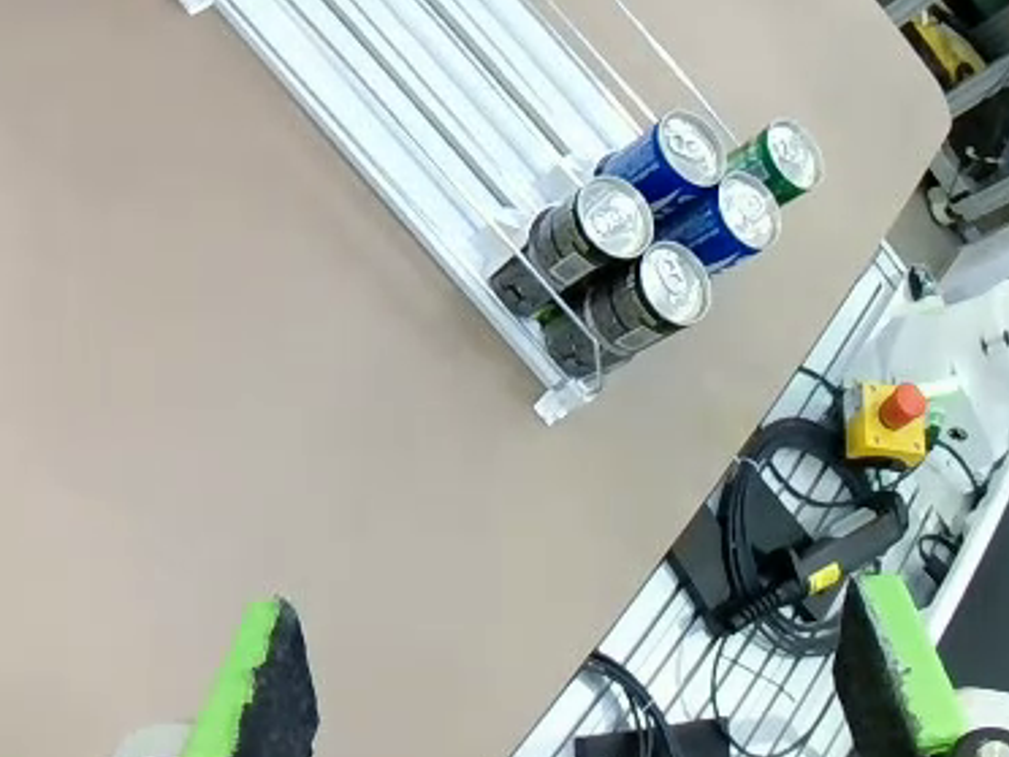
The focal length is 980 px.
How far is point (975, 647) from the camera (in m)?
0.906
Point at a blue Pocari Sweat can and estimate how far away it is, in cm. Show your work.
Position in the image: (674, 158)
Endpoints: (643, 133), (690, 200)
Apparent size = sqrt((690 - 643)^2 + (200 - 133)^2) = 82 px
True size ≈ 5.0 cm
Depth = focal length * true size / apparent size = 980 * 5.0 / 82 = 59.8 cm
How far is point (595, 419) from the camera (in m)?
0.664
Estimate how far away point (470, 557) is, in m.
0.588
